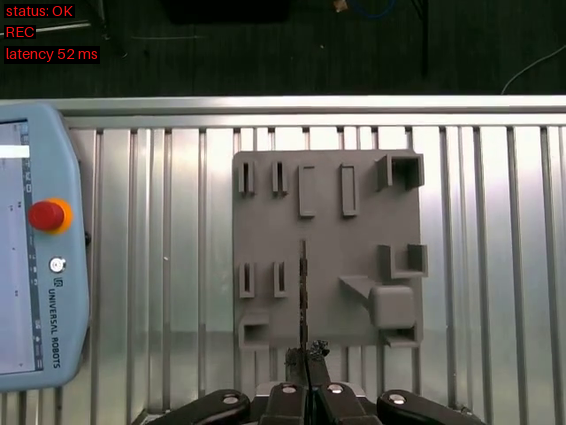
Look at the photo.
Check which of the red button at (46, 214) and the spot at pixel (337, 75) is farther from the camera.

spot at pixel (337, 75)

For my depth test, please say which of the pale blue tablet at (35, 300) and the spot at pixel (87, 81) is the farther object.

spot at pixel (87, 81)

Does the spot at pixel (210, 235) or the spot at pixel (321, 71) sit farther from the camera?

spot at pixel (321, 71)

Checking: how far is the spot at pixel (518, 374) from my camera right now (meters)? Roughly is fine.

0.39

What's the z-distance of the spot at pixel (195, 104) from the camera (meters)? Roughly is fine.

0.40

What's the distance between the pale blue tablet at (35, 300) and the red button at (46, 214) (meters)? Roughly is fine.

0.09

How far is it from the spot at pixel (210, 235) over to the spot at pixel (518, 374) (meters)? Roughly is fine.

0.38

